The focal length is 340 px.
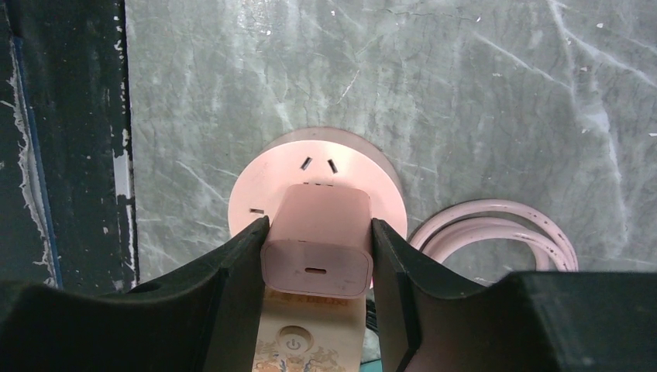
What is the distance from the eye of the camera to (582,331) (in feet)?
0.101

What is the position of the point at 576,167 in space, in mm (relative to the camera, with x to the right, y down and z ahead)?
(137, -10, 189)

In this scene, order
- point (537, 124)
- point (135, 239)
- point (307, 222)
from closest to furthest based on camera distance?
point (307, 222) → point (537, 124) → point (135, 239)

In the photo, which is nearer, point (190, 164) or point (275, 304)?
point (275, 304)

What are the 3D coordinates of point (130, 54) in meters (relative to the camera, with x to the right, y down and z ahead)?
(-0.117, -0.074, 0.191)

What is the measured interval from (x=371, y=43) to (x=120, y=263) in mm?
233

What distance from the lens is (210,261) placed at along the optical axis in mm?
94

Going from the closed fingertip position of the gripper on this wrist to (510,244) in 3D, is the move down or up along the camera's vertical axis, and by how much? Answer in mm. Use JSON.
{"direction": "down", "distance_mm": 19}

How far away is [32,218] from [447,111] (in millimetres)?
287

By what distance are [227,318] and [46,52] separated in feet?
0.683

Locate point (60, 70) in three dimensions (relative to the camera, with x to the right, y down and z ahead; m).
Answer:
(-0.163, -0.068, 0.197)

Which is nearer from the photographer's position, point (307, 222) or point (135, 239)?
point (307, 222)

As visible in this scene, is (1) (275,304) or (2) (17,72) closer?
(1) (275,304)

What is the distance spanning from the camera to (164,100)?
19.9cm

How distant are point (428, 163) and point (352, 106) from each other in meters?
0.056

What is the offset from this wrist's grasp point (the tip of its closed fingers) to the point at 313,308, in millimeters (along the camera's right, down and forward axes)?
(-3, 32, -12)

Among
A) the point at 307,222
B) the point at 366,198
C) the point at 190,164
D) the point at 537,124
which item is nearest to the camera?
the point at 307,222

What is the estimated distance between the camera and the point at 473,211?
7.96 inches

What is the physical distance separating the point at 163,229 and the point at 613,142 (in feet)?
0.925

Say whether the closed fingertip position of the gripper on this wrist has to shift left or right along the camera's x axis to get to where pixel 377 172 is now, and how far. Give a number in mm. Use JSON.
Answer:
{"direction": "right", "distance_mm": 28}

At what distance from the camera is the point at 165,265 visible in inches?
9.63

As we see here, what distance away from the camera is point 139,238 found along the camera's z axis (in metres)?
0.238

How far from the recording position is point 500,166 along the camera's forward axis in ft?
0.633

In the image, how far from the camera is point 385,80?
0.182 metres

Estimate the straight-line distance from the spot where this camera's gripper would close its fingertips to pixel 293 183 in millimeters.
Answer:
36

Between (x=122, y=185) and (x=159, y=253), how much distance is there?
2.13 inches

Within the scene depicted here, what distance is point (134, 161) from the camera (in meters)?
0.216
